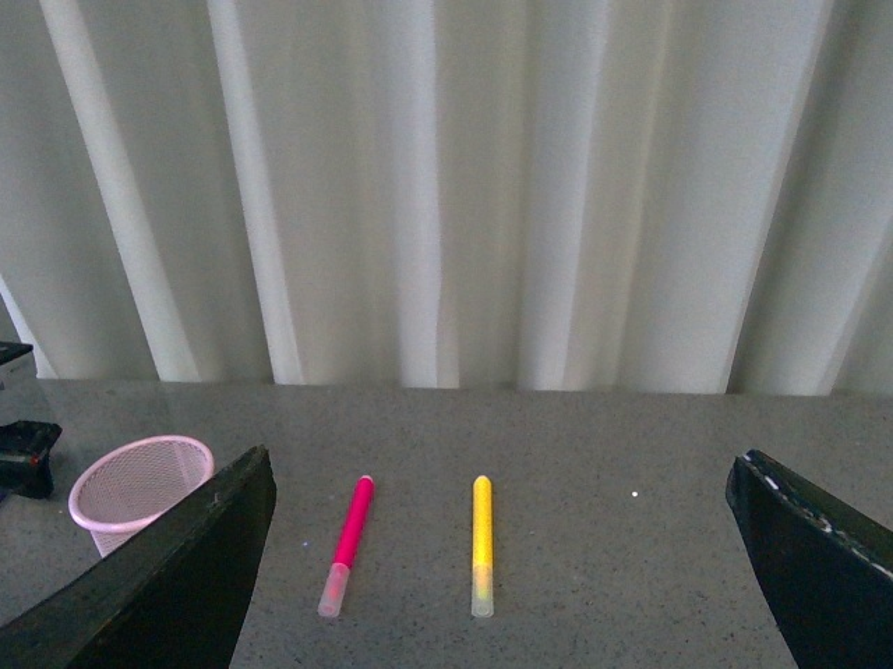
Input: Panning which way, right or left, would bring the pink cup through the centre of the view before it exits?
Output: Left
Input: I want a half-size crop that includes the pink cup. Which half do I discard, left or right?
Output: Right
